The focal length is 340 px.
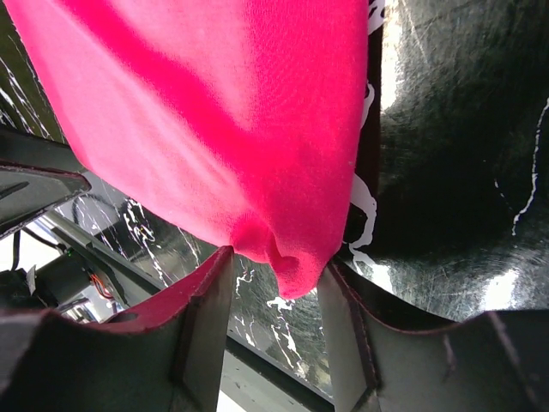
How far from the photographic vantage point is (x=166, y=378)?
0.063 meters

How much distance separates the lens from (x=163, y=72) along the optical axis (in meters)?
0.130

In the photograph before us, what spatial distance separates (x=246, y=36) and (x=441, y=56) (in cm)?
5.5

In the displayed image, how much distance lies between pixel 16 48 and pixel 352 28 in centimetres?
28.6

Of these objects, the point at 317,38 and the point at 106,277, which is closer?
the point at 317,38

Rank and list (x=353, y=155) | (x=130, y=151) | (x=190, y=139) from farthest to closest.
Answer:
(x=130, y=151), (x=190, y=139), (x=353, y=155)

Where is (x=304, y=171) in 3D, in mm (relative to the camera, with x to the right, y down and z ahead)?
(9, -13, 116)

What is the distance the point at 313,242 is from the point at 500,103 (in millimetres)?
74

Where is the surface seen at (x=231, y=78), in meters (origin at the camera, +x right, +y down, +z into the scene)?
(-0.016, -0.044, 0.113)

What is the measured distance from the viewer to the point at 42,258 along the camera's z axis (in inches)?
21.71

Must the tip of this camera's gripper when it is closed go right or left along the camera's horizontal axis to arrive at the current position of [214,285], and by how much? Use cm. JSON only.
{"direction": "left", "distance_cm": 1.8}

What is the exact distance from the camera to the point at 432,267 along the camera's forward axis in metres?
0.117

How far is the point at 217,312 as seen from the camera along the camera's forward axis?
10.9 cm

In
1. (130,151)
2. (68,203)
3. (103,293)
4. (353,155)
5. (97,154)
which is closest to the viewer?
(353,155)

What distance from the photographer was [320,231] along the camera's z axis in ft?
0.414

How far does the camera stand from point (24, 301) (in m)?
0.439

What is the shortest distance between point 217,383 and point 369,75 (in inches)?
4.26

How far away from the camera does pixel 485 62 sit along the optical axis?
0.252 feet

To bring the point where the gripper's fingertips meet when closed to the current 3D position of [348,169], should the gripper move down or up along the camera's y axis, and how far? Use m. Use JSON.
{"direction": "up", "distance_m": 0.033}

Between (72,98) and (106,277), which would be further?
(106,277)

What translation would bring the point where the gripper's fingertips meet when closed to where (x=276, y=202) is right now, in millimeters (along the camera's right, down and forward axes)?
(1, -22, -21)

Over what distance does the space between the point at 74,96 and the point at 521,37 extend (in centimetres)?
20.9

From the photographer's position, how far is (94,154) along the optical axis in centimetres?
21.5

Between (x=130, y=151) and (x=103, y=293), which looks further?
(x=103, y=293)

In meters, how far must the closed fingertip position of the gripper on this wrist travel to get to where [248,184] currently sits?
0.036

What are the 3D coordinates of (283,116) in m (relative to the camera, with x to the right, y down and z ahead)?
(0.002, -0.030, 0.110)

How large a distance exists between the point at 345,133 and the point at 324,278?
55 mm
